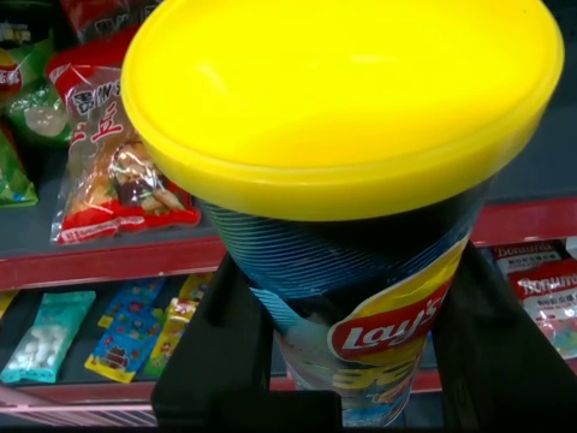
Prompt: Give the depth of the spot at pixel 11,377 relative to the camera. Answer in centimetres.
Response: around 83.6 centimetres

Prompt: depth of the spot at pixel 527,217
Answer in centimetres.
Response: around 34.7 centimetres

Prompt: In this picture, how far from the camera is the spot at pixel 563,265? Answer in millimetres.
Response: around 670 millimetres

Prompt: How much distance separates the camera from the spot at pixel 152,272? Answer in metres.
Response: around 0.440 metres

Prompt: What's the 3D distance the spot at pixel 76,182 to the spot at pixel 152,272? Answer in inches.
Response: around 5.5 inches

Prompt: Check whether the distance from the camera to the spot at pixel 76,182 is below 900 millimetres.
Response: yes

